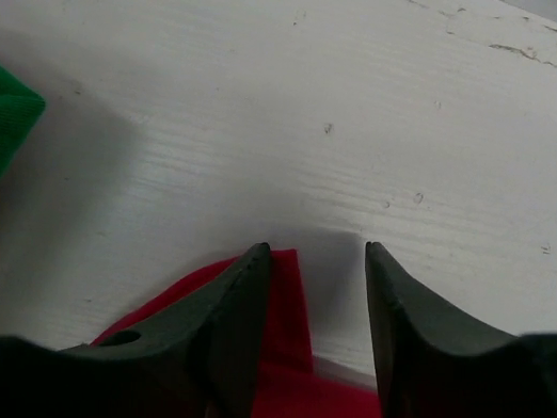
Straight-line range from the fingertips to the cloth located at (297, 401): 6 cm.
